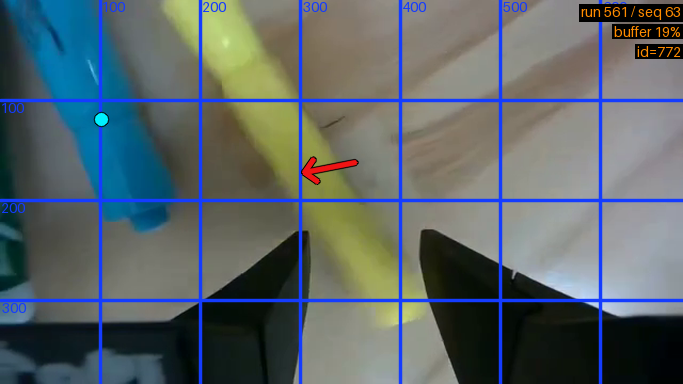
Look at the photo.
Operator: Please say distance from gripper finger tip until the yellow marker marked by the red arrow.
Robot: roughly 3.2cm
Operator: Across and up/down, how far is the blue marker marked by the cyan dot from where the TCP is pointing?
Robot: left by 6.5cm, then up by 4.3cm
